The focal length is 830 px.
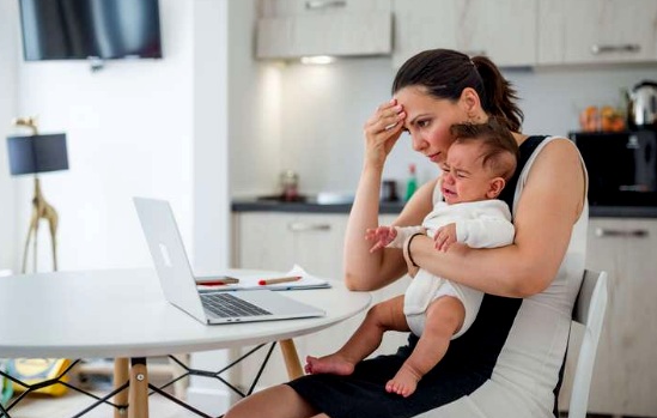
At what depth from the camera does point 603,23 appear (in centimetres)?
330

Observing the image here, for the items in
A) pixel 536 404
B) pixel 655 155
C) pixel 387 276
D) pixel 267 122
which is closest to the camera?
pixel 536 404

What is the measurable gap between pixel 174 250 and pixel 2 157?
9.86 feet

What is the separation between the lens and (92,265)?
424 centimetres

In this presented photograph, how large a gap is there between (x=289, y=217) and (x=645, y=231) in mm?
1389

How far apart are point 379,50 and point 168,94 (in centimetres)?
117

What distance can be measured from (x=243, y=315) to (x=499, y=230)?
499 millimetres

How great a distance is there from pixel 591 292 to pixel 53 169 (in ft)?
9.22

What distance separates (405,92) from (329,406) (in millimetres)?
641

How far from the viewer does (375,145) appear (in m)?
1.78

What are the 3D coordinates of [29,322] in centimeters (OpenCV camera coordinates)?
(-54, 20, 151)

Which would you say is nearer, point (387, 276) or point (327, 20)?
point (387, 276)

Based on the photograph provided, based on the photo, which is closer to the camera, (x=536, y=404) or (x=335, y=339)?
(x=536, y=404)

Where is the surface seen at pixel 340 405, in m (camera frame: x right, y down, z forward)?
(0.02, 0.33, 1.41)

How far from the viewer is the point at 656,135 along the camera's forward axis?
321cm

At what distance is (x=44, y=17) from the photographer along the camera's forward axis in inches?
158

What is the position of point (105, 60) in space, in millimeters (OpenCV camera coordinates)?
(-1097, -732, 4104)

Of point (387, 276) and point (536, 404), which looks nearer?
point (536, 404)

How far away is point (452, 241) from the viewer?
142 cm

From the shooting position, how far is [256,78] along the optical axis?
3740 millimetres

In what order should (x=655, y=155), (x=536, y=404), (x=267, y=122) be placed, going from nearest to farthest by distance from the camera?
(x=536, y=404)
(x=655, y=155)
(x=267, y=122)

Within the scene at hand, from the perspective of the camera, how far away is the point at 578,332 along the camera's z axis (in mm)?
3167

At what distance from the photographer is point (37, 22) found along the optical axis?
4032 mm
